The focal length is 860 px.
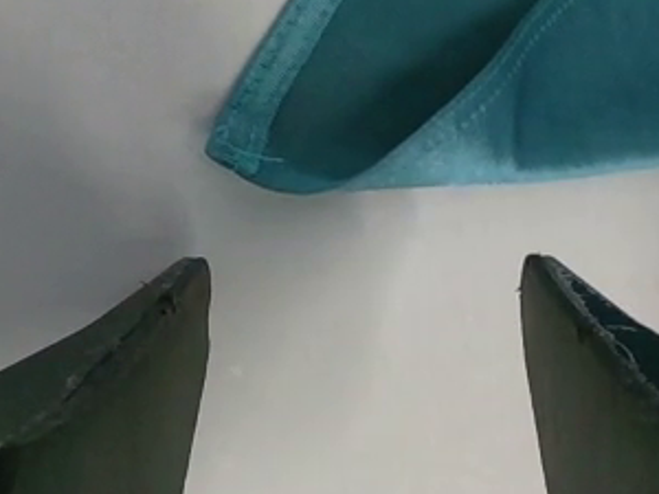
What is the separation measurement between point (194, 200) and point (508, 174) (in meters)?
0.07

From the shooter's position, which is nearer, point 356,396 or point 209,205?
point 209,205

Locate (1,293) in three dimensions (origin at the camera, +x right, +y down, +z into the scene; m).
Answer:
(-0.050, 0.007, 0.136)

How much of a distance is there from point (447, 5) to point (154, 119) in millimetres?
63

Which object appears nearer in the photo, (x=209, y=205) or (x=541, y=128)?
(x=209, y=205)

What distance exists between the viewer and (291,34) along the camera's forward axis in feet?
0.49

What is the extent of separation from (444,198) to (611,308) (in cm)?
6.8

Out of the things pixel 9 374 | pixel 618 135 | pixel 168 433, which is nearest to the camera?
pixel 9 374

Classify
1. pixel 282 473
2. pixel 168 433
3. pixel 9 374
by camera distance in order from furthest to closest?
1. pixel 282 473
2. pixel 168 433
3. pixel 9 374

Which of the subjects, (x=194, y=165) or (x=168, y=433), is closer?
(x=168, y=433)

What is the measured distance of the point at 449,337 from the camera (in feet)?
0.62

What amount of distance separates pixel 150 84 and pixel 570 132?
9.7cm

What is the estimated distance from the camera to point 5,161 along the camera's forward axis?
132 mm

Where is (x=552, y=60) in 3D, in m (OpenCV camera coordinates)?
(0.049, -0.041, 0.183)

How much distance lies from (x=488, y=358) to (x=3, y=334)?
10.5 centimetres

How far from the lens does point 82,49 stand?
13.4 cm

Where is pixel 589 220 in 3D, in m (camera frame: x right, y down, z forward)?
(0.063, -0.007, 0.206)

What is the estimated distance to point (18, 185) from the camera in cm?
13.4

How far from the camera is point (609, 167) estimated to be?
0.660 feet

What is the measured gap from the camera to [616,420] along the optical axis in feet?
0.31

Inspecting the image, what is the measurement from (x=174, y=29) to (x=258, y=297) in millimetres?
51

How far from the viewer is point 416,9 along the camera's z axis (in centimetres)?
16.3

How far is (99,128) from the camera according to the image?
0.14m
